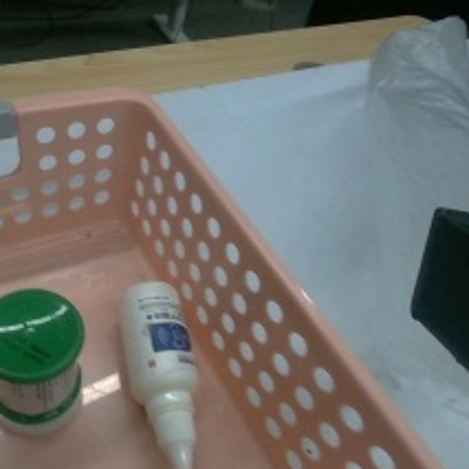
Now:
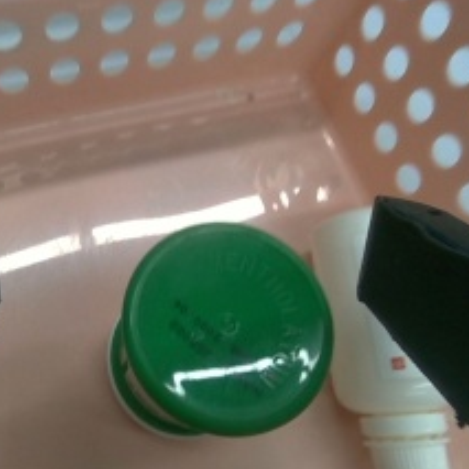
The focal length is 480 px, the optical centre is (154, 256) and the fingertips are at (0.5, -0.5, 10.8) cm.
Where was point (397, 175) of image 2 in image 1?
[168, 268]
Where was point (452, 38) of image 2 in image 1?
[165, 192]
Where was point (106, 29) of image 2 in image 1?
out of view
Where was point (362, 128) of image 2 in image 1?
[150, 245]
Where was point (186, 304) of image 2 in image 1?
[9, 328]
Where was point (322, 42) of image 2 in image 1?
[123, 201]
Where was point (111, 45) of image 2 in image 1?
out of view
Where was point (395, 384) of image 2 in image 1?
[152, 375]
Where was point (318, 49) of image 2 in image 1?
[122, 204]
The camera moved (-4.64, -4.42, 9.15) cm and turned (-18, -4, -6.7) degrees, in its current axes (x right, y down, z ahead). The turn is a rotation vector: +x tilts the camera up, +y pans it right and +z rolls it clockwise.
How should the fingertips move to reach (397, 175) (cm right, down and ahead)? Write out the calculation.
In image 1: (168, 268)
Lens distortion: small
With the camera's turn undone = (168, 268) rotated by (18, 4, 6.7) degrees = (211, 117)
Shift in x = 211 - 397 = -186 px
Pixels from centre = 211 - 154 = 57 px
Depth = (focal length · move right - pixels from centre · move ahead) / shift = (480 · (-4.64) - 57 · 9.15) / (-186) = (-2227.2 - 521.55) / (-186) = -2748.75 / (-186) = 14.8 cm
Right of the camera = (x - centre x) · depth / focal length = (397 - 154) · 14.8 / 480 = 7.5 cm
Down from the camera = (y - centre y) · depth / focal length = (175 - 256) · 14.8 / 480 = -2.5 cm
Offset = (right, down, depth) - fingertips = (7.5, -2.5, 14.8) - (0.5, -0.5, 10.8) = (7.0, -2.0, 4.0) cm
Would closing now pinch that exact spot? no
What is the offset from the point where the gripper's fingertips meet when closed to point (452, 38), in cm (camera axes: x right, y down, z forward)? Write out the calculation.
In image 1: (165, 192)
Lens distortion: small
With the camera's turn undone = (165, 192) rotated by (18, 4, 6.7) degrees = (219, 30)
Shift in x = 219 - 452 = -233 px
Pixels from centre = 219 - 154 = 65 px
Depth = (focal length · move right - pixels from centre · move ahead) / shift = (480 · (-4.64) - 65 · 9.15) / (-233) = (-2227.2 - 594.75) / (-233) = -2821.95 / (-233) = 12.1 cm
Right of the camera = (x - centre x) · depth / focal length = (452 - 154) · 12.1 / 480 = 7.5 cm
Down from the camera = (y - centre y) · depth / focal length = (38 - 256) · 12.1 / 480 = -5.5 cm
Offset = (right, down, depth) - fingertips = (7.5, -5.5, 12.1) - (0.5, -0.5, 10.8) = (7.0, -5.0, 1.3) cm
Would closing now pinch that exact spot? no
